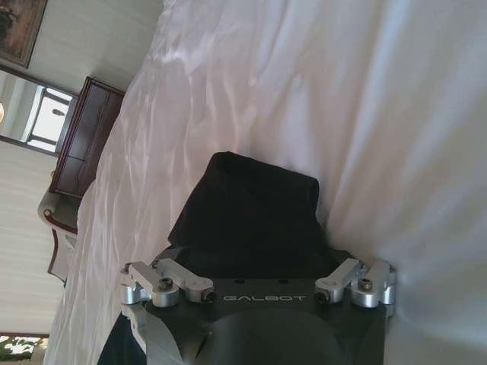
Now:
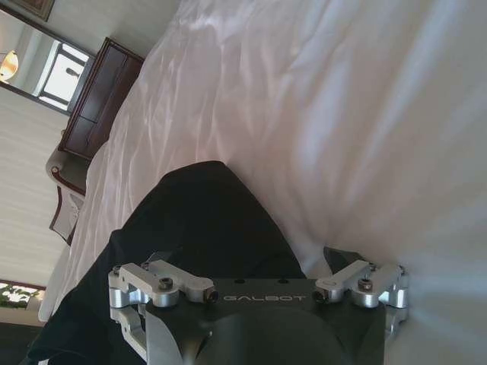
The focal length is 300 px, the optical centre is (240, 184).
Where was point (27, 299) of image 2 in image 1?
[30, 349]
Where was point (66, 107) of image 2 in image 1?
[54, 148]
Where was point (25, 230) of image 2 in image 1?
[22, 277]
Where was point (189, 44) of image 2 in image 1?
[161, 78]
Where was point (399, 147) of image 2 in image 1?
[361, 179]
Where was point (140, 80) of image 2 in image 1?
[121, 116]
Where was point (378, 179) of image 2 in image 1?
[344, 215]
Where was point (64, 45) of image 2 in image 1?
[47, 88]
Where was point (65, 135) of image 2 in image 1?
[55, 176]
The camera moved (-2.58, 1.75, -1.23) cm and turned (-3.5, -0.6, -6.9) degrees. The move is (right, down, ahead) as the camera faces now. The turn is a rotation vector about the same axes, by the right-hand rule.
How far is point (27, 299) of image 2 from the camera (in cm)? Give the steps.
Match in image 1: (30, 349)
Lens distortion: small
With the camera's turn undone = (30, 349) rotated by (3.5, 0.6, 6.9) degrees = (24, 300)
Shift in x = 24 - 27 = -3 px, too small to triangulate
Depth ≈ 470.5 cm
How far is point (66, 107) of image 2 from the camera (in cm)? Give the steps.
Match in image 1: (54, 148)
Lens distortion: small
With the camera's turn undone = (54, 148) rotated by (3.5, 0.6, 6.9) degrees = (63, 107)
Shift in x = 63 - 66 = -3 px, too small to triangulate
Depth ≈ 310.4 cm
